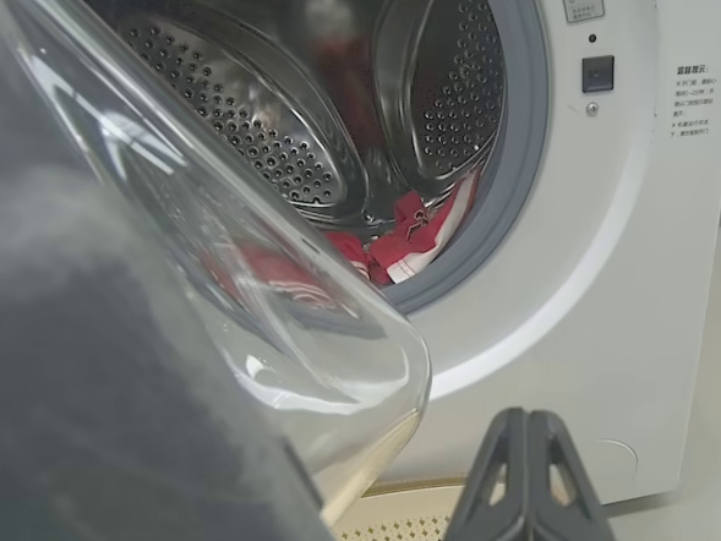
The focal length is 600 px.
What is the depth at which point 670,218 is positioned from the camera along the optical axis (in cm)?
41.4

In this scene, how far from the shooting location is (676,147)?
0.389m

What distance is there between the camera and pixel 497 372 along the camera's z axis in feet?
1.594

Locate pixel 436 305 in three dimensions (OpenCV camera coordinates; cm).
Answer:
(5.9, 2.8, 47.8)

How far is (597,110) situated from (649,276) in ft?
0.441

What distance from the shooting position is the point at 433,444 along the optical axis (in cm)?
52.8

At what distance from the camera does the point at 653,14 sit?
356mm

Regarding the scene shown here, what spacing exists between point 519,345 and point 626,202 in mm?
142

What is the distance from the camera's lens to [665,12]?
351 mm

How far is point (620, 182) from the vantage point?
41.7 cm

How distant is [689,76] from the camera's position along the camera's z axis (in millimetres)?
366

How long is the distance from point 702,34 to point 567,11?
3.35 inches

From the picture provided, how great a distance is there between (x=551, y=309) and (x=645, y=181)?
123 mm

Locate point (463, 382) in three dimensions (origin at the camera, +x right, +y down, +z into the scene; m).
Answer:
(0.084, 0.093, 0.493)

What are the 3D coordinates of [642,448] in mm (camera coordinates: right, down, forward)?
(275, 176, 538)

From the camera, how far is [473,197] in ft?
1.467
